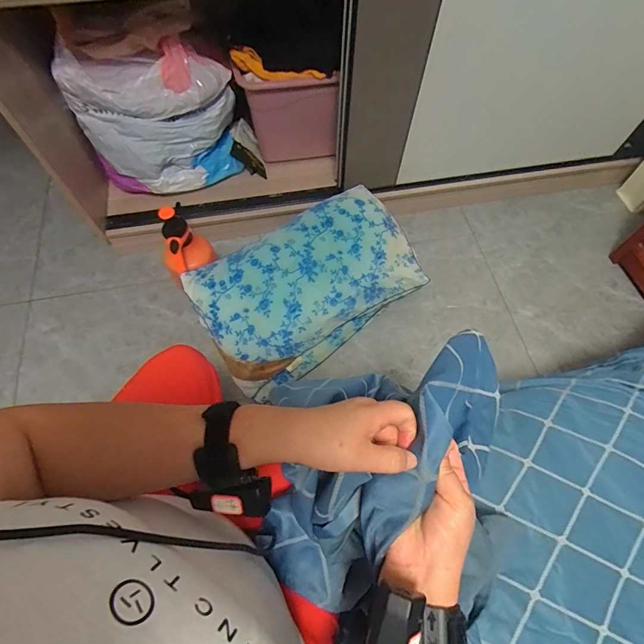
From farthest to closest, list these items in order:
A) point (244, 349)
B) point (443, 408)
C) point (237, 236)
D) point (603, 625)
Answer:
point (237, 236), point (244, 349), point (603, 625), point (443, 408)

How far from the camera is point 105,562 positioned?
22.0 cm

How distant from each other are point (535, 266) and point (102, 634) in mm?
1522

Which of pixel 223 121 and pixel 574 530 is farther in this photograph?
pixel 223 121

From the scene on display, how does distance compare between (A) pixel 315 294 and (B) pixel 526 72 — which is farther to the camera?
(B) pixel 526 72

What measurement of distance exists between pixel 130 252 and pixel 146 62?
2.091 feet

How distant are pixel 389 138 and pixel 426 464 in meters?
1.111

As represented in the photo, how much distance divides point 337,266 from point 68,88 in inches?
43.18

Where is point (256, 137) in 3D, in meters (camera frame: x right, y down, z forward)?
(-0.242, -0.680, 1.420)

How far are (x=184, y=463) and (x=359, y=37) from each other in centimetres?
95.6

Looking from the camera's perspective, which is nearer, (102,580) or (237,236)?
(102,580)

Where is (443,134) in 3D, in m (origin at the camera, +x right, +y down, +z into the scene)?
(0.400, -0.618, 1.270)

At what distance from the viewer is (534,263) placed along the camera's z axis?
54.73 inches

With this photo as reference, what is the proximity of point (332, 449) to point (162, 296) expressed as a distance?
121.8 cm

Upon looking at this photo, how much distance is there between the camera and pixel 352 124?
1100 mm

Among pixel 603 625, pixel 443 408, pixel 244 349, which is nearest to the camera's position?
pixel 443 408

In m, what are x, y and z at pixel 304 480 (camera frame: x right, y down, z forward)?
(-0.018, 0.160, 0.389)

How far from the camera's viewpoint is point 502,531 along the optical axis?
1.649 feet

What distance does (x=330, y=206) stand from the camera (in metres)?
1.165

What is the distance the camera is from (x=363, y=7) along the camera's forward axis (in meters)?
0.828

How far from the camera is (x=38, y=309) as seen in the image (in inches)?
58.13

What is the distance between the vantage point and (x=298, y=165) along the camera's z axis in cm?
147.5

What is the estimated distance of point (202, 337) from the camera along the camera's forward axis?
1246 mm
